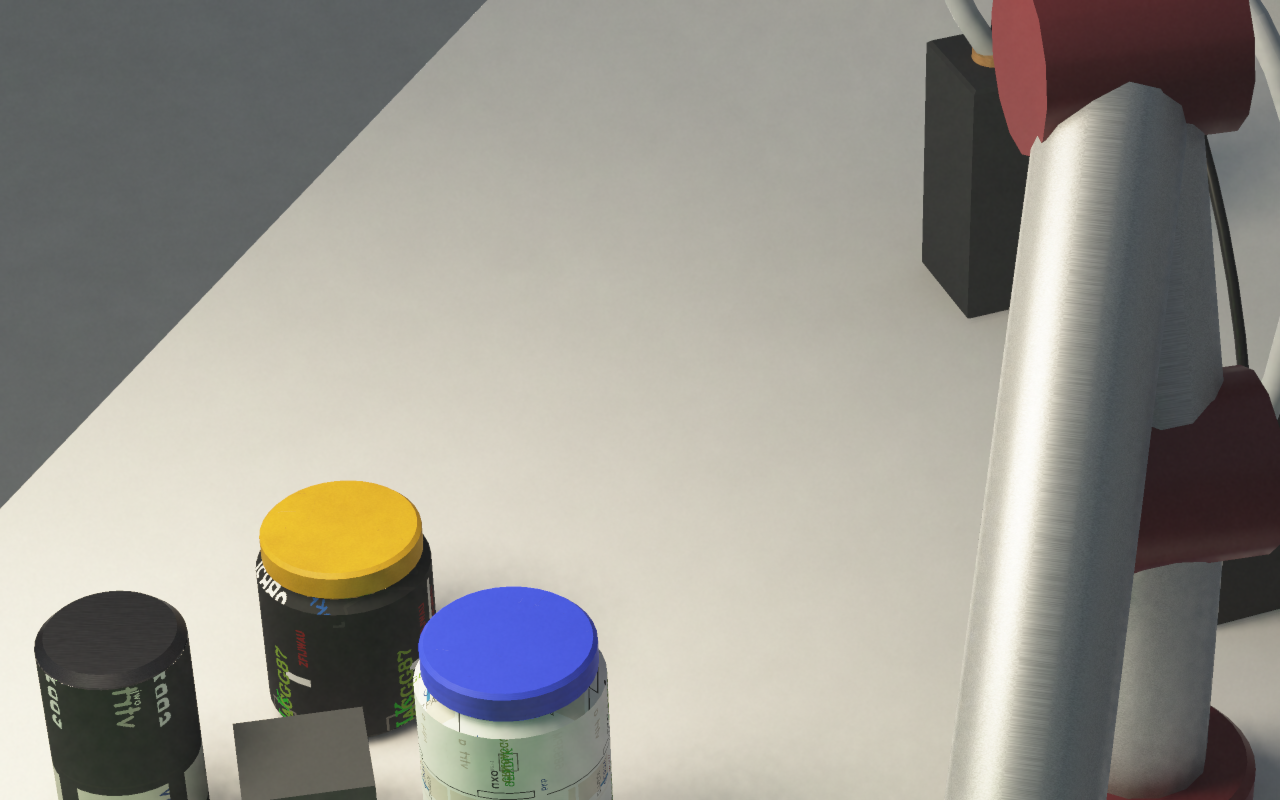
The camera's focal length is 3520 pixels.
gripper opening for the jar at (x=344, y=601) (metres) ... 0.08
depth reading for the jar at (x=344, y=601) (metres) ... 1.59
